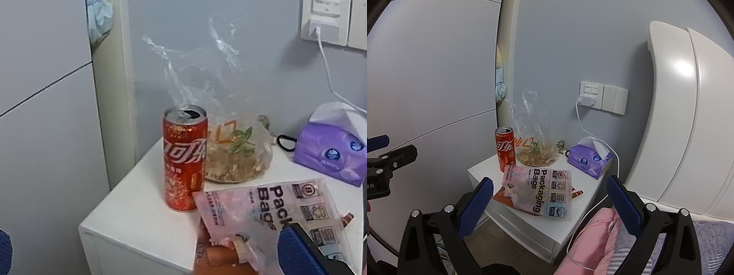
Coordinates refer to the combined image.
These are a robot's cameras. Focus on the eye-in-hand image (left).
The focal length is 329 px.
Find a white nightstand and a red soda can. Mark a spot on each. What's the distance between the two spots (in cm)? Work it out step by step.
White nightstand: at (142, 218), depth ≈ 45.4 cm
Red soda can: at (185, 166), depth ≈ 41.6 cm
Gap in the image plane ≈ 9.5 cm
Depth gap = 45.4 − 41.6 = 3.8 cm
Distance = √(gap in the image plane² + depth gap²) = √(9.5² + 3.8²) = 10.2 cm
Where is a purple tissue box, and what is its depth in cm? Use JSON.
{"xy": [335, 151], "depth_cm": 46.7}
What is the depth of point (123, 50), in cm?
64.1
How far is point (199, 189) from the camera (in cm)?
44.6
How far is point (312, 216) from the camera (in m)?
0.387
